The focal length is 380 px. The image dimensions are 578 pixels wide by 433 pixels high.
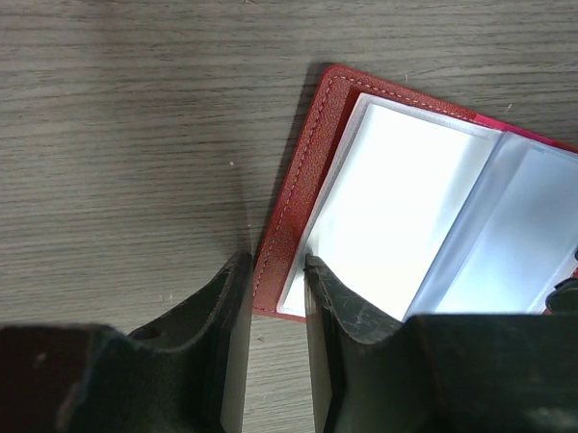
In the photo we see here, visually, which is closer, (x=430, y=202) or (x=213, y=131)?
(x=213, y=131)

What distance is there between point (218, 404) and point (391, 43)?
117 millimetres

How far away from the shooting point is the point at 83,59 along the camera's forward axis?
0.11m

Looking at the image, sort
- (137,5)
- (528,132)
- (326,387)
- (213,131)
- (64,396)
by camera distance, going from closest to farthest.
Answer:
(64,396) → (326,387) → (137,5) → (213,131) → (528,132)

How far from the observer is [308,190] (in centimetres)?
14.0

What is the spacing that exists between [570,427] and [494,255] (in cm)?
15.2

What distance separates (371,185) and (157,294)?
9.5cm

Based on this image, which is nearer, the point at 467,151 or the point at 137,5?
the point at 137,5

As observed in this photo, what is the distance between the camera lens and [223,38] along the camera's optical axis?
114mm

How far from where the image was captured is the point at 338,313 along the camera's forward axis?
0.282ft

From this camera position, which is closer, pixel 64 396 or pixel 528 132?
pixel 64 396

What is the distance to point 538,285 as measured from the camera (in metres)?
0.18

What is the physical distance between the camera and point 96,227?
13.3 centimetres

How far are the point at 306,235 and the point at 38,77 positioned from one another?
102mm

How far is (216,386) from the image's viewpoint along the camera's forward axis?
0.219 feet

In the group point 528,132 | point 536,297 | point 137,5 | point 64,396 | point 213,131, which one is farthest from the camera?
point 536,297

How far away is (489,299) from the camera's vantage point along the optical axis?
17.6cm

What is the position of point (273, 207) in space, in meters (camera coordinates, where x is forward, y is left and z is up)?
(0.143, 0.006, 0.003)

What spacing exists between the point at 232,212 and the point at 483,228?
10.4 centimetres

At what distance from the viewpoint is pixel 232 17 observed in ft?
0.37

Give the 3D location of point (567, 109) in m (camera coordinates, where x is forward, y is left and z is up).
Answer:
(0.148, -0.110, 0.042)

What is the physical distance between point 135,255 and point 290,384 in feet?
0.34

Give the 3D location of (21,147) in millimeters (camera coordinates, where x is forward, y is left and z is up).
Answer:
(117, 84, 22)
